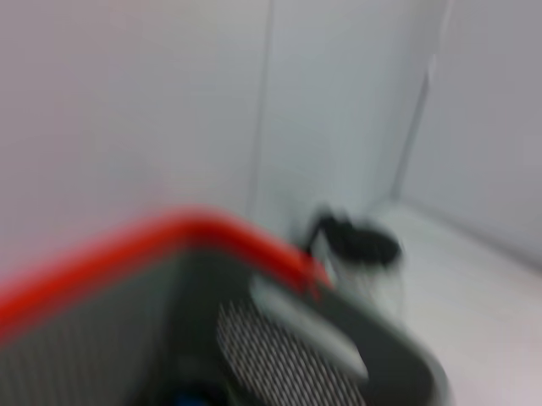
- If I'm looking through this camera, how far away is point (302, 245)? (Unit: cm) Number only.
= 70.1
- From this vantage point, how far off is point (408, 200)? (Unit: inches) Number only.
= 34.7
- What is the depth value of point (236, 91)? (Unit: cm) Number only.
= 47.4
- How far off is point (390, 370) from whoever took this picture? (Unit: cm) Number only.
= 37.7
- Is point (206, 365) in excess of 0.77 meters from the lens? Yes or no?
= no
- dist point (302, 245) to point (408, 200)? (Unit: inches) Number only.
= 10.7
